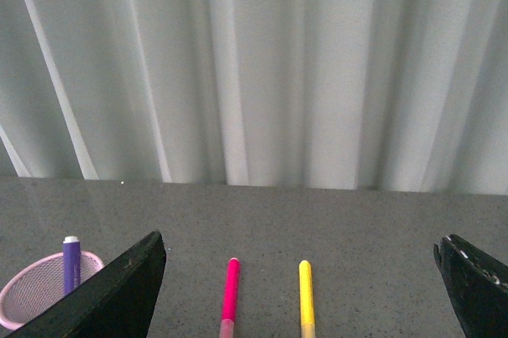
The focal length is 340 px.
**Suppose you stand behind the camera facing the same way. Which shoulder, left or right, is the purple pen at (71, 244) closer to?
A. left
B. right**
A

**Does moving the purple pen at (71, 244) a short way to the left in the image take it farther from the pink pen at (233, 265)?
A. no
B. yes**
B

**To come at the pink pen at (233, 265) from its side facing the gripper, should you approach it from its left or right, in the camera's view?
A. right
B. left**
A

